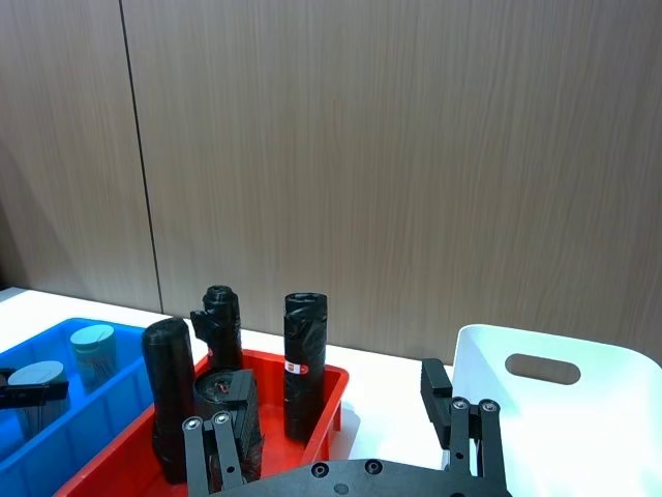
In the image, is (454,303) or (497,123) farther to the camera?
(454,303)

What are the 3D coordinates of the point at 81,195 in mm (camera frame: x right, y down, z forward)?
(-443, -96, 721)

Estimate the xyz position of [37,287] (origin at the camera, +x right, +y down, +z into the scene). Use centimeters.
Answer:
(-59.8, 7.8, 82.8)

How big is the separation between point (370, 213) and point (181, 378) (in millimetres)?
326

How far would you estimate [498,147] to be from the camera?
0.494 metres

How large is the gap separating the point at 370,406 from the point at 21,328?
0.610 metres

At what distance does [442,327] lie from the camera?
59.4 cm

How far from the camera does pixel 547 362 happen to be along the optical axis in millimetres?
554

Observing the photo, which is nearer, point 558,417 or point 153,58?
point 558,417

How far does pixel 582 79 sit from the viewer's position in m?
0.443

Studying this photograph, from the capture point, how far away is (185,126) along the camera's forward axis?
62.3 cm

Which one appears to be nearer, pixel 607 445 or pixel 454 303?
pixel 607 445

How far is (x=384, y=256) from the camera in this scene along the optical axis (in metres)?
0.587

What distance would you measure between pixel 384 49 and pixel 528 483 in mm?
512

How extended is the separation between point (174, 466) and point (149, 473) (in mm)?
32

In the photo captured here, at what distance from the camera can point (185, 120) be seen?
2.035 ft

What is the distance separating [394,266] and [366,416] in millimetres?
207

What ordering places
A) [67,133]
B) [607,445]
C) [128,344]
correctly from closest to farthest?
[607,445] → [128,344] → [67,133]

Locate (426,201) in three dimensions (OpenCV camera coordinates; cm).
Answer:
(13.0, -6.4, 54.3)

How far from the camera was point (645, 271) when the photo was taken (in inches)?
19.05

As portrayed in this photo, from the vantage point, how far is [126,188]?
0.690 meters

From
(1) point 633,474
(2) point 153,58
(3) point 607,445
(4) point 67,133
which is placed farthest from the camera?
(4) point 67,133

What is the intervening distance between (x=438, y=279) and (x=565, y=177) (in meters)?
0.202
